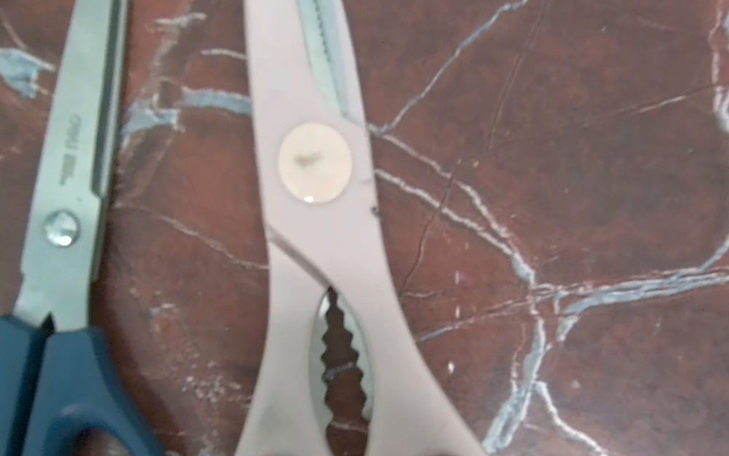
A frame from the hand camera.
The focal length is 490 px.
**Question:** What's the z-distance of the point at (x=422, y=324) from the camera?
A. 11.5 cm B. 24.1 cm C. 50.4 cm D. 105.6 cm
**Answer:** A. 11.5 cm

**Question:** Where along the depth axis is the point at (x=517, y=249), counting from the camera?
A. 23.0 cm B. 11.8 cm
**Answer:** B. 11.8 cm

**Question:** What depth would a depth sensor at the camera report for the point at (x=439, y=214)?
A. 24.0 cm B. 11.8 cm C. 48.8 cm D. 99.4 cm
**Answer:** B. 11.8 cm

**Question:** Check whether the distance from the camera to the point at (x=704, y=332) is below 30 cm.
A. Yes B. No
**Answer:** A. Yes

